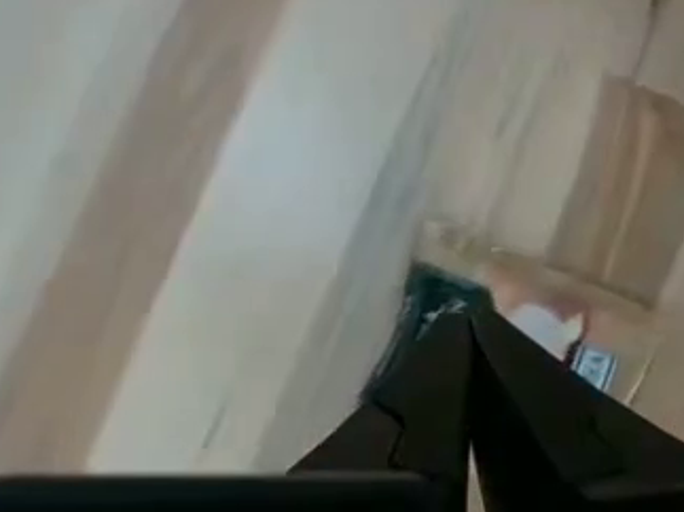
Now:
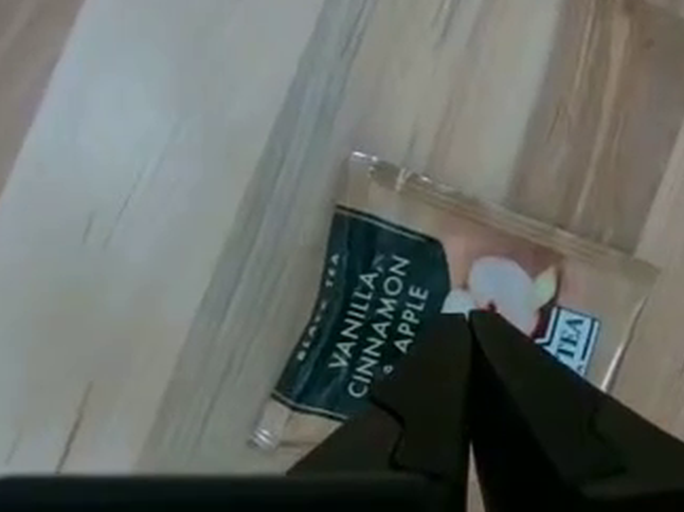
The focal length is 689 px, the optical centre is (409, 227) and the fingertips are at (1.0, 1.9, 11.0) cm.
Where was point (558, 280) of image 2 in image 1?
[584, 324]
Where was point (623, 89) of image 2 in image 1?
[650, 172]
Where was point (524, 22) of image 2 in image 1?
[566, 119]
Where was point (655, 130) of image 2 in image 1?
[677, 205]
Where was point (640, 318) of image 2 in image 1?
[656, 359]
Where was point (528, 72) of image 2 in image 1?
[568, 159]
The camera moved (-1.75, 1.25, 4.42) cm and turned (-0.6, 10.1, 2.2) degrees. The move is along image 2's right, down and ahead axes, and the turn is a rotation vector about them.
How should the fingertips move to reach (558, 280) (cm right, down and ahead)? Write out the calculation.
In image 1: (584, 324)
Lens distortion: small
Corrected for the turn = (584, 324) rotated by (0.6, -10.1, -2.2) degrees = (462, 310)
Disparity in x = 462 - 558 = -96 px
Pixels from centre = 462 - 409 = 53 px
Depth = (focal length * move right - pixels from centre * move ahead) / disparity = (689 * (-1.75) - 53 * 4.42) / (-96) = (-1205.75 - 234.26) / (-96) = -1440.01 / (-96) = 15.0 cm
Right of the camera = (x - centre x) * depth / focal length = (558 - 409) * 15.0 / 689 = 3.2 cm
Down from the camera = (y - centre y) * depth / focal length = (280 - 227) * 15.0 / 689 = 1.2 cm
From the fingertips = (right, down, depth) - fingertips = (3.2, 1.2, 15.0) - (1.0, 1.9, 11.0) = (2.2, -0.7, 4.0) cm
Between the fingers? no
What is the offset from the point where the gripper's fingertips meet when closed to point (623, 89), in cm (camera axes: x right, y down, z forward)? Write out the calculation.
In image 1: (650, 172)
Lens distortion: small
Corrected for the turn = (650, 172) rotated by (0.6, -10.1, -2.2) degrees = (518, 161)
Disparity in x = 518 - 623 = -105 px
Pixels from centre = 518 - 409 = 109 px
Depth = (focal length * move right - pixels from centre * move ahead) / disparity = (689 * (-1.75) - 109 * 4.42) / (-105) = (-1205.75 - 481.78) / (-105) = -1687.53 / (-105) = 16.1 cm
Right of the camera = (x - centre x) * depth / focal length = (623 - 409) * 16.1 / 689 = 5.0 cm
Down from the camera = (y - centre y) * depth / focal length = (89 - 227) * 16.1 / 689 = -3.2 cm
From the fingertips = (right, down, depth) - fingertips = (5.0, -3.2, 16.1) - (1.0, 1.9, 11.0) = (4.0, -5.1, 5.1) cm
Between the fingers? no
